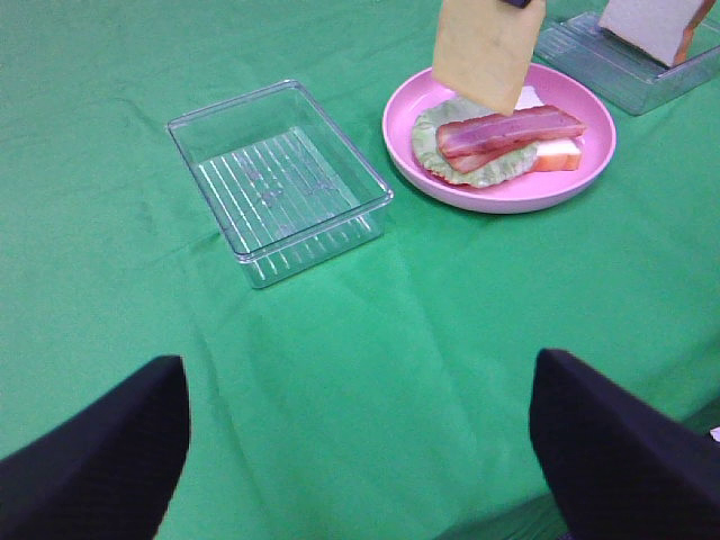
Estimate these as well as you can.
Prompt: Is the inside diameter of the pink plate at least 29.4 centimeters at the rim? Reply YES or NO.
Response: NO

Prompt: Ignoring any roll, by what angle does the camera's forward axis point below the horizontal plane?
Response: ~52 deg

